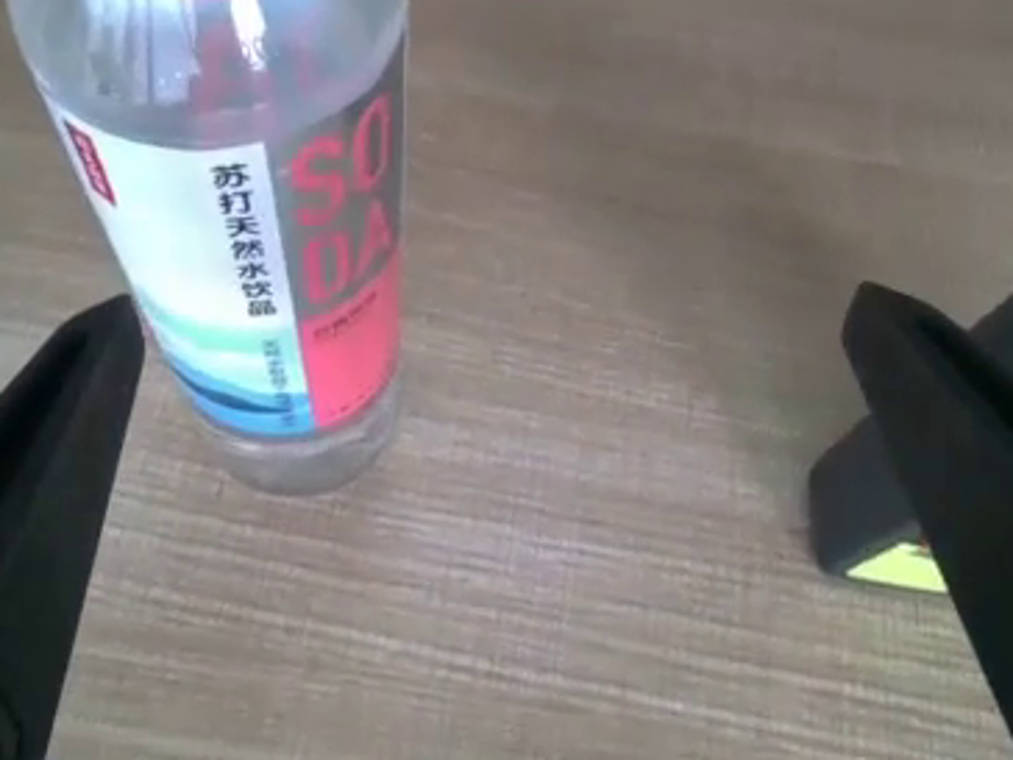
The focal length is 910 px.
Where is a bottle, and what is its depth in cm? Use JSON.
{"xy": [240, 176], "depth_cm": 12.4}
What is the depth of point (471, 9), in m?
0.335
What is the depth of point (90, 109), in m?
0.115
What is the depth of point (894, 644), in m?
0.234
